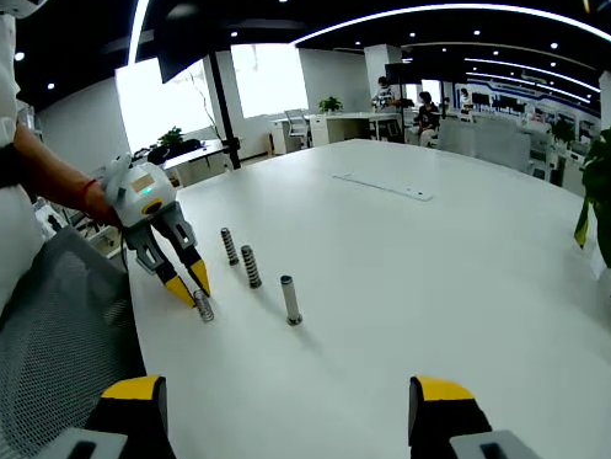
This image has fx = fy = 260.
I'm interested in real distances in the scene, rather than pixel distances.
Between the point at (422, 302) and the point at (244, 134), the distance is 5.19 m.
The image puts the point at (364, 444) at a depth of 0.14 m.
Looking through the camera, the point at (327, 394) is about 0.19 m away.
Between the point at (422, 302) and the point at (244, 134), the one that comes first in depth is the point at (422, 302).
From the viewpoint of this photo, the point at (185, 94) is 3.88 m away.
